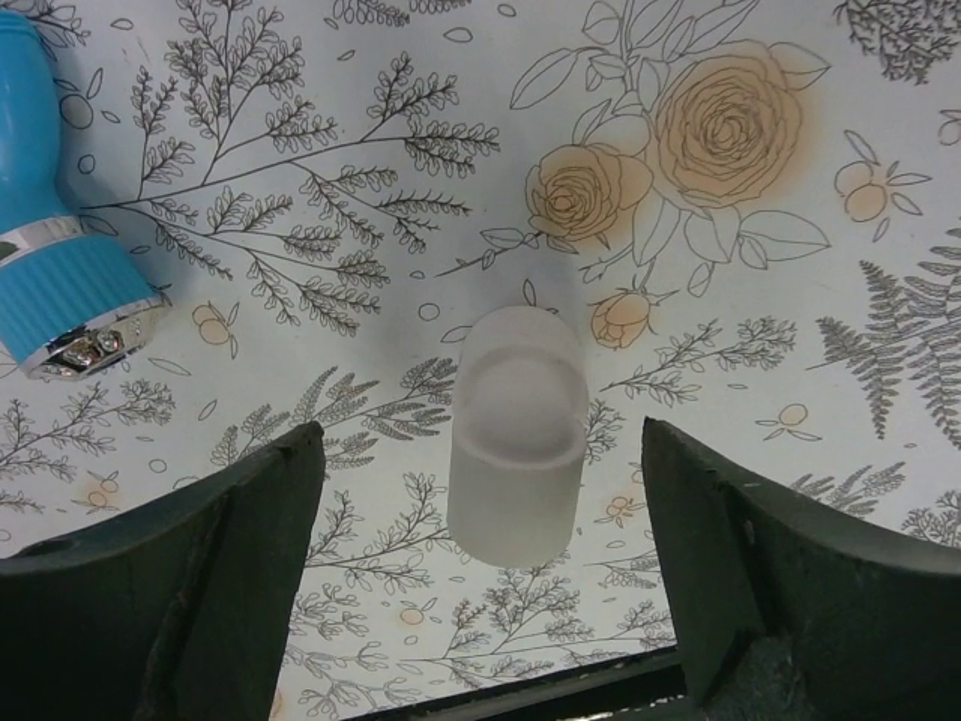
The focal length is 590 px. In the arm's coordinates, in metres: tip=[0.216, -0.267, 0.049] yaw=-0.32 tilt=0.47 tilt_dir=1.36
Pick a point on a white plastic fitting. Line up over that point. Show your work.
White plastic fitting: at (518, 449)
Going straight down, the gripper lands at: (481, 439)
Offset right in the picture ~ 0.009 m
Offset up in the picture ~ 0.004 m
Picture right, in the arm's axes = (cos(yaw), sin(yaw)) = (cos(-0.32), sin(-0.32)) = (0.949, -0.315)
Picture up, in the arm's axes = (-sin(yaw), cos(yaw)) = (0.315, 0.949)
Move = offset right * picture right + offset up * picture up = 0.009 * (0.949, -0.315) + 0.004 * (0.315, 0.949) = (0.010, 0.001) m
Target = tip + move = (0.216, -0.267) + (0.010, 0.001) = (0.226, -0.266) m
Length of the move = sqrt(0.010**2 + 0.001**2) = 0.010 m
Lined up already (within 0.02 m)? 0.010 < 0.02, so yes
